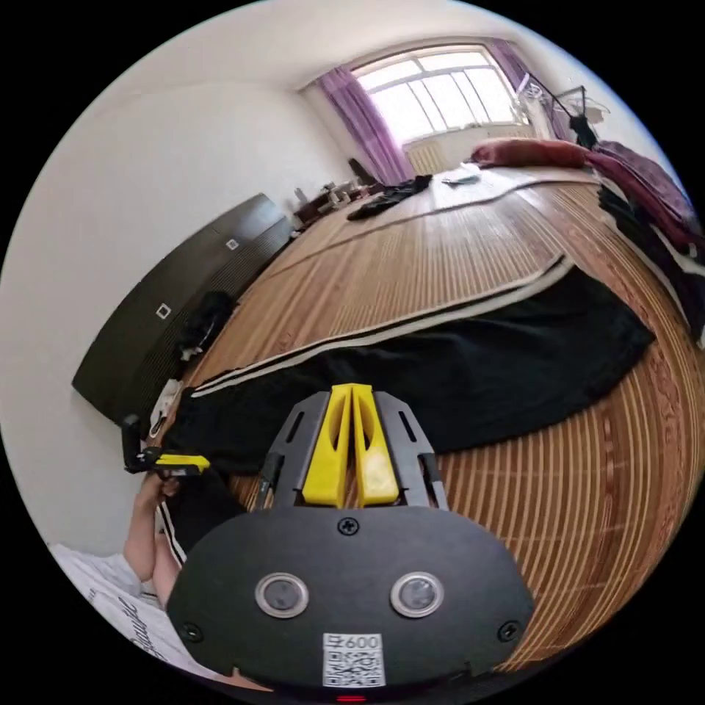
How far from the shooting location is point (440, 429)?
0.205 metres

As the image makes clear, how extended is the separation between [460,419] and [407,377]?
0.286 ft

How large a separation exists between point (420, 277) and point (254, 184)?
88.98 inches

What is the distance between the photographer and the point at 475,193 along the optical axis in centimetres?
50.7

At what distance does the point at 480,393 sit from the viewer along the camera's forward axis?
0.203 m

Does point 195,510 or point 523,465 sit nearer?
point 523,465

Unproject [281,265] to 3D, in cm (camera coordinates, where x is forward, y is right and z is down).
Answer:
(106.7, -39.0, -53.7)

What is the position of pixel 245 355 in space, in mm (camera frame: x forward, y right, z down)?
(575, -314, -16)

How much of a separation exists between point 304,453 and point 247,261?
1847mm

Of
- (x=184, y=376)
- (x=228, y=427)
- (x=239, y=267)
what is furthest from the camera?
(x=239, y=267)

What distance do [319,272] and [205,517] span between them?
724 mm

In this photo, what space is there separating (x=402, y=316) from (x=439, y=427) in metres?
0.195

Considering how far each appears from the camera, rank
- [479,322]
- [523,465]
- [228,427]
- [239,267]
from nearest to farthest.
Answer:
[523,465], [479,322], [228,427], [239,267]

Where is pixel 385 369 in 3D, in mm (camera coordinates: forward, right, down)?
(289, 50, 13)

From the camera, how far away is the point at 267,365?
0.467 m

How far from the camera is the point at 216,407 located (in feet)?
1.595

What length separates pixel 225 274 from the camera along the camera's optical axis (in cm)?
132.8

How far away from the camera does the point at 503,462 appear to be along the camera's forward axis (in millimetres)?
152

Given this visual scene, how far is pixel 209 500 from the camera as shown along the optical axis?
0.270 metres

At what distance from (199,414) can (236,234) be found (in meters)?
1.590

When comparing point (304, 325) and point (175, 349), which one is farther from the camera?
point (175, 349)

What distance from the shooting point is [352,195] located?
2.105m

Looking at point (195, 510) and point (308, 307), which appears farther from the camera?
point (308, 307)
